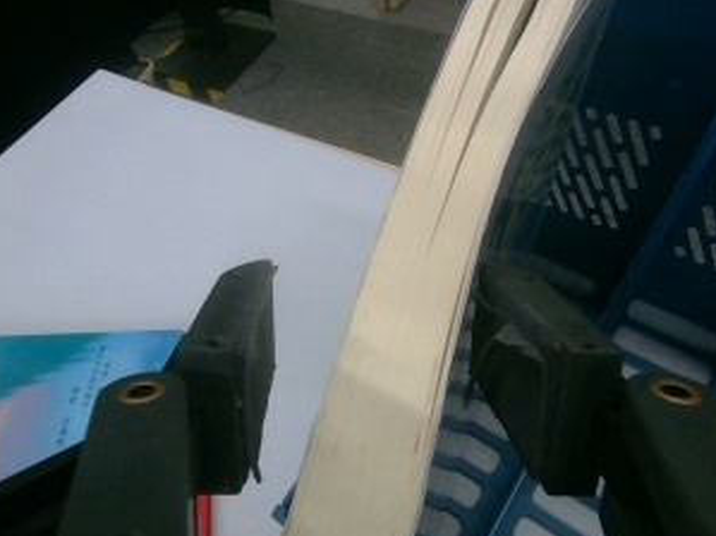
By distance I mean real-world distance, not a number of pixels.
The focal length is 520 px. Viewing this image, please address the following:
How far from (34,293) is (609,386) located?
47.5cm

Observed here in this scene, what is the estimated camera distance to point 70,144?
529 millimetres

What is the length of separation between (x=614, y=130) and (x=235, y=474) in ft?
0.911

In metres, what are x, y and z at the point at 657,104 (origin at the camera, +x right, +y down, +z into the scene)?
(0.144, -0.079, 0.258)

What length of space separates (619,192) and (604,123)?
50 mm

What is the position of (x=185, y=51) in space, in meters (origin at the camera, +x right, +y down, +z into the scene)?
(-0.550, -0.691, 1.621)

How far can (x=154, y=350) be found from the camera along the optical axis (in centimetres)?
34.0

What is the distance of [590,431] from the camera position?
0.075 metres

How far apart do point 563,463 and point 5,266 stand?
20.18 inches

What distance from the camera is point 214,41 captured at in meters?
1.552

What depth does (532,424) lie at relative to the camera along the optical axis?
78 mm

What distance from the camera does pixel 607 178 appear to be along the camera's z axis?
30.9 centimetres

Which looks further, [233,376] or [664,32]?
[664,32]

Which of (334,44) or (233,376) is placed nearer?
(233,376)

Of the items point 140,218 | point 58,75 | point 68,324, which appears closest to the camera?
point 68,324

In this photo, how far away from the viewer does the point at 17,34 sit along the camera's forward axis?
1162 millimetres

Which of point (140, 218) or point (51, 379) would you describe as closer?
point (51, 379)

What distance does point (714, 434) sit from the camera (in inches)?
2.48

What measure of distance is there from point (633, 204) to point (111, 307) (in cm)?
38.3

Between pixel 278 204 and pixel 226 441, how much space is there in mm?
392

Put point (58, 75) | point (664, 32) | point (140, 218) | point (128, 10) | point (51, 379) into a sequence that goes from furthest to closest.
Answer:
1. point (128, 10)
2. point (58, 75)
3. point (140, 218)
4. point (51, 379)
5. point (664, 32)

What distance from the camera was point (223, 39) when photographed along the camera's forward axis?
158.0cm

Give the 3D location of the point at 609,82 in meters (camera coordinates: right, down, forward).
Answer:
(0.124, -0.092, 0.263)
